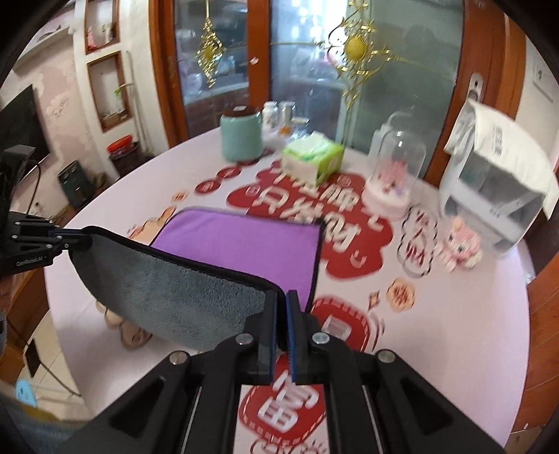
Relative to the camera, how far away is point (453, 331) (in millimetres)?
240

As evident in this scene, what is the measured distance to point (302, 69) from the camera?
21.25 inches

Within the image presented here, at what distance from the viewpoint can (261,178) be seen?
1.574 ft

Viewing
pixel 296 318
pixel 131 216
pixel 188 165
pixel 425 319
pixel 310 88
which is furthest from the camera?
pixel 310 88

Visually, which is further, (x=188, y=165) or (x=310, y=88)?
(x=310, y=88)

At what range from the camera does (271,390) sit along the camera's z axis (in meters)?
0.21

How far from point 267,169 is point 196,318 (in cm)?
43.1

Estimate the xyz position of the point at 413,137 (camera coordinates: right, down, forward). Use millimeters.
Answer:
(243, -188, 303)

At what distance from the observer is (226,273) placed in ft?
0.48

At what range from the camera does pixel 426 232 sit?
1.253 feet

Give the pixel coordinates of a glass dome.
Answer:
[397,175]

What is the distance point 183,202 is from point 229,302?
13.97 inches

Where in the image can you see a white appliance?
(496,189)

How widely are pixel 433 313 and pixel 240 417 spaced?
1.046 ft

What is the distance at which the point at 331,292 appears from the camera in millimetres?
298

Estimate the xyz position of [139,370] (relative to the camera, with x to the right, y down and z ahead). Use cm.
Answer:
(-19.4, 17.9, 20.4)

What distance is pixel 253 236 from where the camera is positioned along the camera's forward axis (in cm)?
35.8

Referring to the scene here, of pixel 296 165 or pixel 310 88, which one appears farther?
pixel 310 88

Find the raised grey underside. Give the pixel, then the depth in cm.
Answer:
(168, 290), 15.3 cm

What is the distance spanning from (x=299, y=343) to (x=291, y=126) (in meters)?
0.69

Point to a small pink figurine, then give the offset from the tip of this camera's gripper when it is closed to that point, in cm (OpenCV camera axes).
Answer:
[461, 244], offset (33.0, -2.8, 15.8)
